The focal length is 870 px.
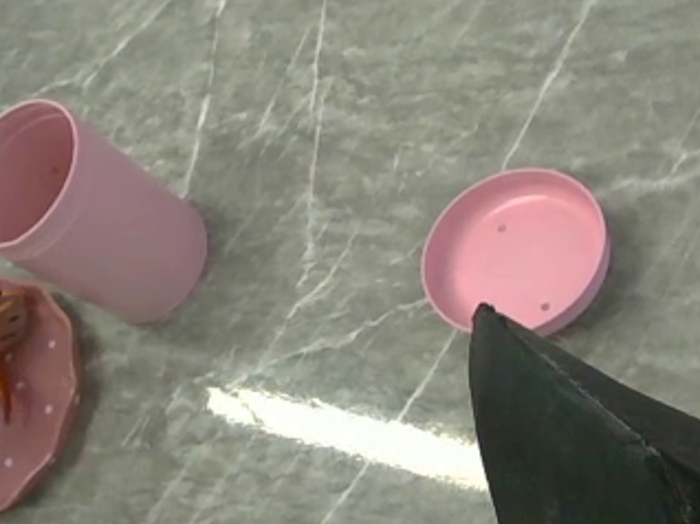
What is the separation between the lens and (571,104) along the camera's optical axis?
0.579 m

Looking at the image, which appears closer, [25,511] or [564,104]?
[564,104]

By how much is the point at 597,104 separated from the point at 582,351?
16.3 centimetres

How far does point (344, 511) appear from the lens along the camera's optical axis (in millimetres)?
536

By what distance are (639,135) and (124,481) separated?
411 millimetres

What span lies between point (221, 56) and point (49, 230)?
0.865ft

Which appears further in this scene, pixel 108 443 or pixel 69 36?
pixel 69 36

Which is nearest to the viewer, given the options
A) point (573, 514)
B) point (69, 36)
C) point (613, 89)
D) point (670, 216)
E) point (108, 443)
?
point (573, 514)

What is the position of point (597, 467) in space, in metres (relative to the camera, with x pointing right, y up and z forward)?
(0.027, -0.022, 0.098)

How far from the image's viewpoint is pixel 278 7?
2.327 feet

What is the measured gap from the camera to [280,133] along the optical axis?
661 mm

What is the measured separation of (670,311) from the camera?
51.0cm

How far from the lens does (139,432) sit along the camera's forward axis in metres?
0.611

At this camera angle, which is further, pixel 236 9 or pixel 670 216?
pixel 236 9

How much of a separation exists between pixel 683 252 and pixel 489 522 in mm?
190

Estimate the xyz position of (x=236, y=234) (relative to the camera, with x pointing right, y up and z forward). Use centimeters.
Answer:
(-8.5, 2.1, 64.2)

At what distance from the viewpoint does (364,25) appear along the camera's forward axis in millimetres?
668

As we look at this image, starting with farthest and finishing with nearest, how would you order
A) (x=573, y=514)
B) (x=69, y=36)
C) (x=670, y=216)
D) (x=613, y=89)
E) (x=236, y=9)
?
(x=69, y=36) > (x=236, y=9) > (x=613, y=89) > (x=670, y=216) > (x=573, y=514)

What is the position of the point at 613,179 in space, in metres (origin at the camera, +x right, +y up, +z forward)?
(0.160, 0.051, 0.550)

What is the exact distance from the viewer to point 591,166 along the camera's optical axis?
55.8cm

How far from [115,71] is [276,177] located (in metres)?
0.219

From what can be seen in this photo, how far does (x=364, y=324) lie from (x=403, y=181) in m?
0.104

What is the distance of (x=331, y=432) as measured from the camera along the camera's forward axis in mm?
558
